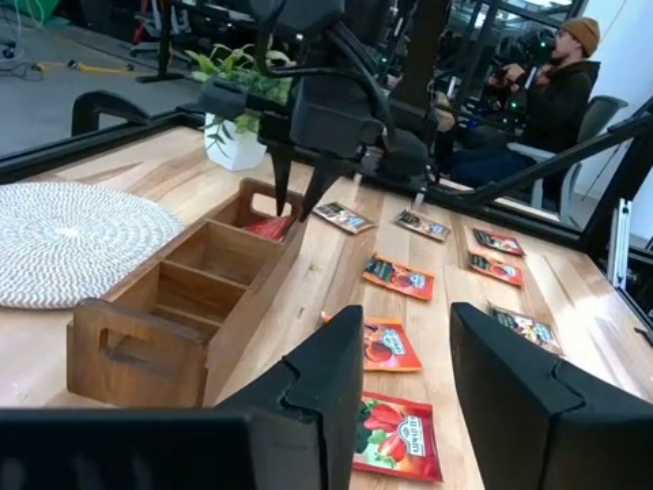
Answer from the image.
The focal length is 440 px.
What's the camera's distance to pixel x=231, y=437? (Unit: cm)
3.6cm

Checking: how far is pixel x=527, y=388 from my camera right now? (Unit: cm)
6.3cm

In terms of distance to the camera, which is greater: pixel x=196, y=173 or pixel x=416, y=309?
Pixel x=196, y=173

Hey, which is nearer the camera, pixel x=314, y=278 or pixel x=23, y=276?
Pixel x=23, y=276

